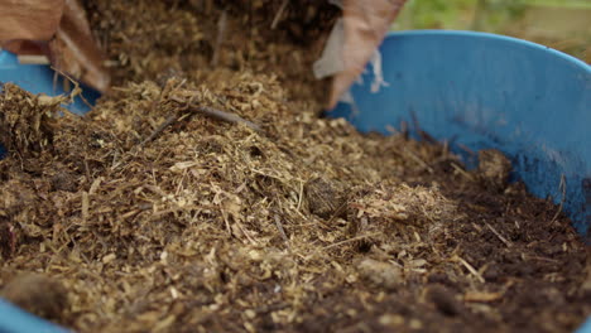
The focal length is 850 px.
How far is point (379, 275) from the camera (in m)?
0.48
